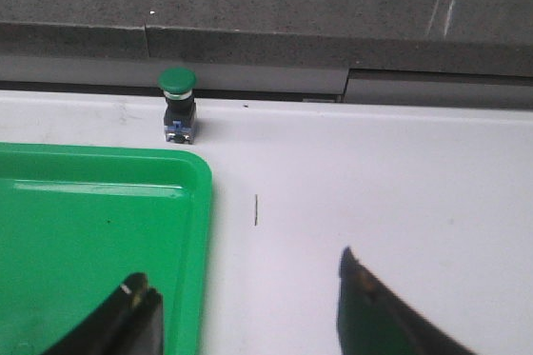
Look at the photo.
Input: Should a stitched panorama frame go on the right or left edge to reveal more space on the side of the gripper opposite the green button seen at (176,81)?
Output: right
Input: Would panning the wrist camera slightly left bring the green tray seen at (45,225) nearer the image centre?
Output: yes
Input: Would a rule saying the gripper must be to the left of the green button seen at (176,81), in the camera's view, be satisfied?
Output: no
